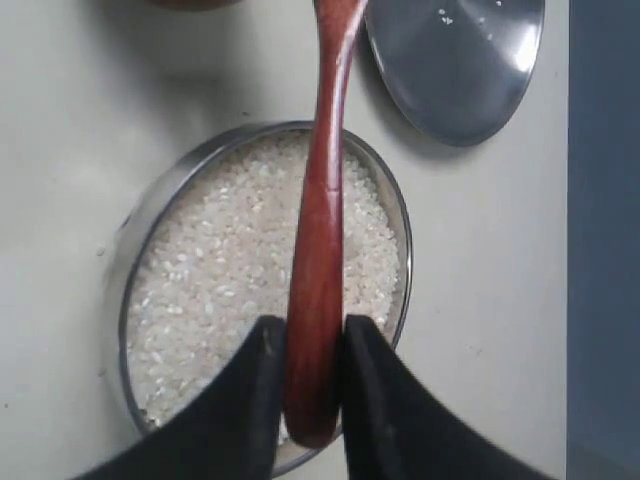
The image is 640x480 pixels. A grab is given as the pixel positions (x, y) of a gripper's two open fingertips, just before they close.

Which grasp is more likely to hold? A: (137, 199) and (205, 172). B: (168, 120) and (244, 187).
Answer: B

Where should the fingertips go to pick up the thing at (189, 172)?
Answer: [[111, 192], [186, 236]]

